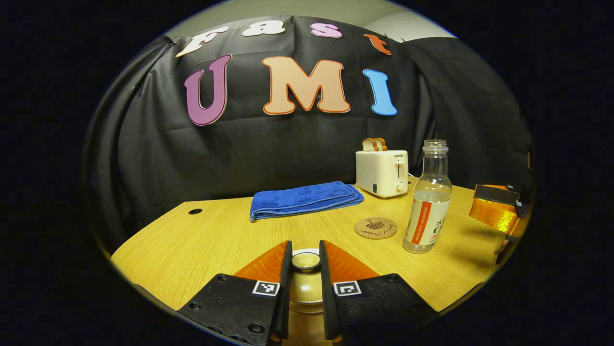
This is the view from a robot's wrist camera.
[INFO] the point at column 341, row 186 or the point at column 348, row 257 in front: The point at column 348, row 257
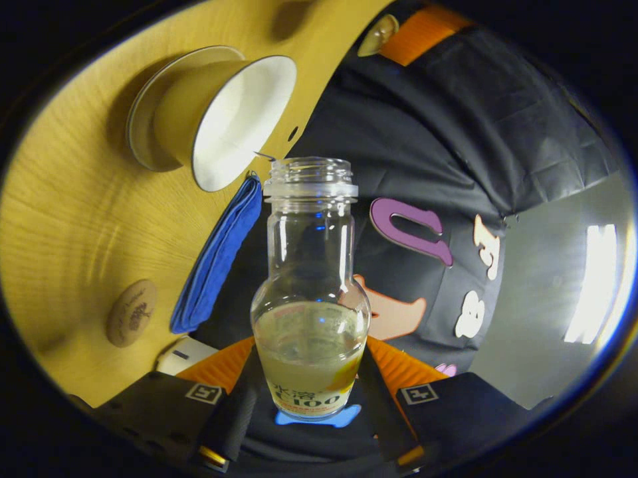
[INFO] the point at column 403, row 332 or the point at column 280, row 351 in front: The point at column 280, row 351
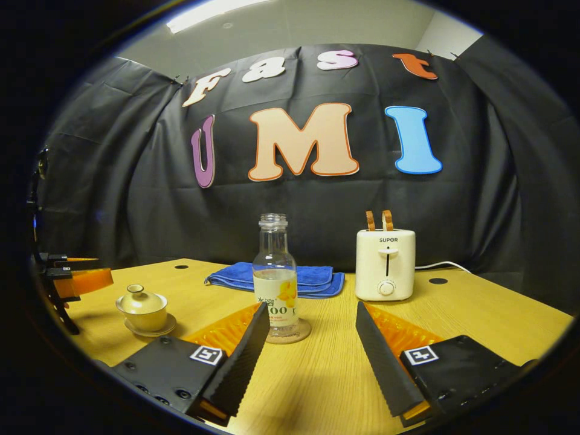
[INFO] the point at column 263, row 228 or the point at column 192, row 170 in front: The point at column 263, row 228
